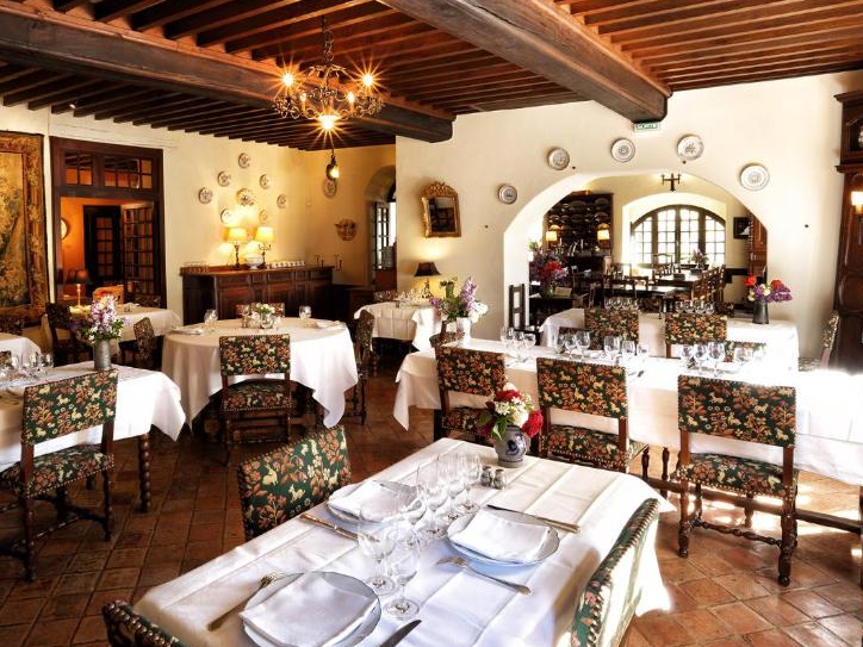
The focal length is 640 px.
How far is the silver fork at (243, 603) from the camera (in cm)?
152.9
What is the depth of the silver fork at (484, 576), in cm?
167.9
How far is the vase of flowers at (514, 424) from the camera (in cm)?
238.5
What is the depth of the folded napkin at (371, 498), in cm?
204.5
